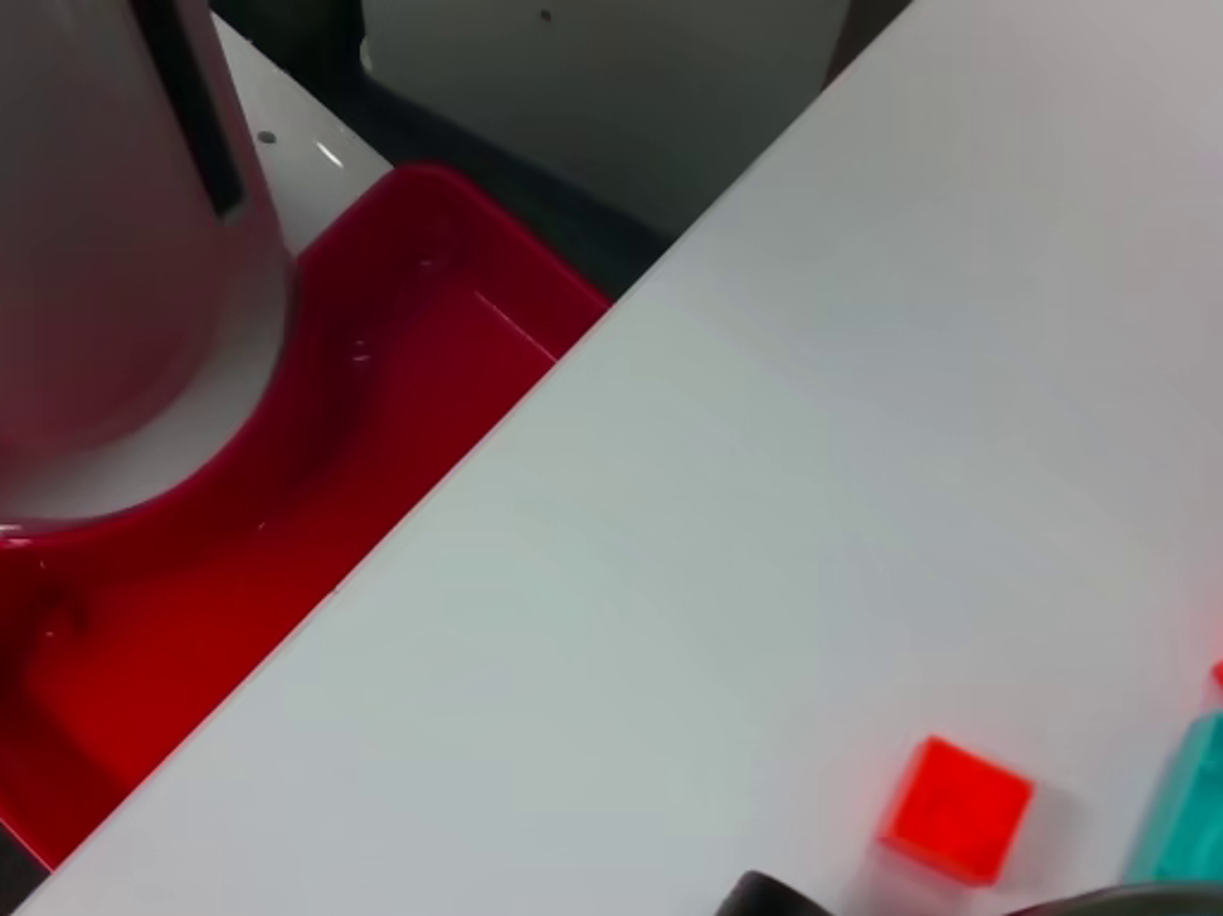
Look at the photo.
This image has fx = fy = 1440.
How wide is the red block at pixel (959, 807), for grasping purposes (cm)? 1.6 cm.
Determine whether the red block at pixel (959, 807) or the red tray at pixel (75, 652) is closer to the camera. The red block.
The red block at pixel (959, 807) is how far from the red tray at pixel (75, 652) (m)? 0.608 m.
